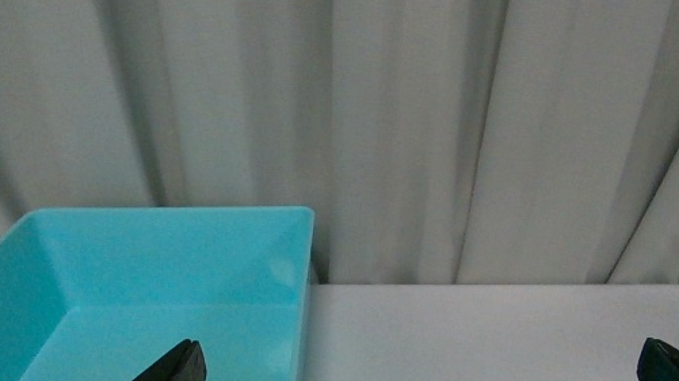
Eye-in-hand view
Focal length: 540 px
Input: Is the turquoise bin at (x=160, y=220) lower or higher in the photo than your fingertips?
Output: higher
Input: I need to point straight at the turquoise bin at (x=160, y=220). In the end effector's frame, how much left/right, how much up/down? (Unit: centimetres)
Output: 17.9 cm left / 15.1 cm down
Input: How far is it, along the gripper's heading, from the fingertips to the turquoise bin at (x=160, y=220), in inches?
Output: 12.6 in
